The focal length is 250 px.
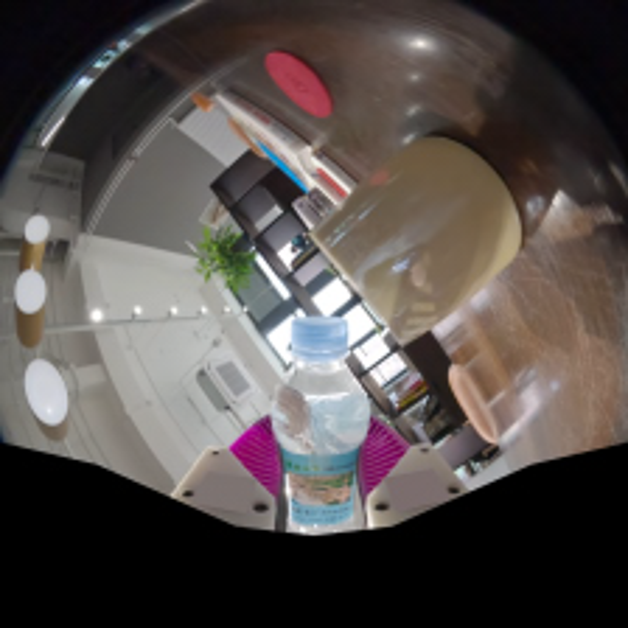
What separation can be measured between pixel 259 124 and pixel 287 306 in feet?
20.678

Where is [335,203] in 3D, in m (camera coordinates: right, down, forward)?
(0.032, -0.174, 0.360)

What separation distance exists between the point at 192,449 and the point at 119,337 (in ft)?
7.138

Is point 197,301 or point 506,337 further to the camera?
point 197,301

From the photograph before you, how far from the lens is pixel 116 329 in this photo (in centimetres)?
309.4

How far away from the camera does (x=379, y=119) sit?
13.7 centimetres

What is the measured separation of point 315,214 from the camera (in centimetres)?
39.8

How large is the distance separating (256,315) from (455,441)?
6063mm

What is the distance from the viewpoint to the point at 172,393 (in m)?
3.472

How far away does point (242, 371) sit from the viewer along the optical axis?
3.949 meters

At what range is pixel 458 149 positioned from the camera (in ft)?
0.292

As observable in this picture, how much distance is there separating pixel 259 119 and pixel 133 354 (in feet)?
13.810

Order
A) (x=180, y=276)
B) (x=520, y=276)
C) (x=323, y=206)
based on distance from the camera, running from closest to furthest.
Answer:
(x=520, y=276) < (x=323, y=206) < (x=180, y=276)

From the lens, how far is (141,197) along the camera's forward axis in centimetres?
276.5

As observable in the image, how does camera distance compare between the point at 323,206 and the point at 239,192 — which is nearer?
the point at 323,206

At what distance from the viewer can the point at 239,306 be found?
676.0cm

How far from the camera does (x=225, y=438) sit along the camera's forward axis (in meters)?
3.781

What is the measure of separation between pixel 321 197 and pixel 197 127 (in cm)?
351.2

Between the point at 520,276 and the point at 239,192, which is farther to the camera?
the point at 239,192

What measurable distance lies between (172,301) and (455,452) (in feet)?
18.422

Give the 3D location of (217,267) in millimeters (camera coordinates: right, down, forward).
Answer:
(-755, -352, 1775)

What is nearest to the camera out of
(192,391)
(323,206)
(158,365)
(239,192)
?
(323,206)

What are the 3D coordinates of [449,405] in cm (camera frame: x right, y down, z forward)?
(88.5, 60.2, 134.7)
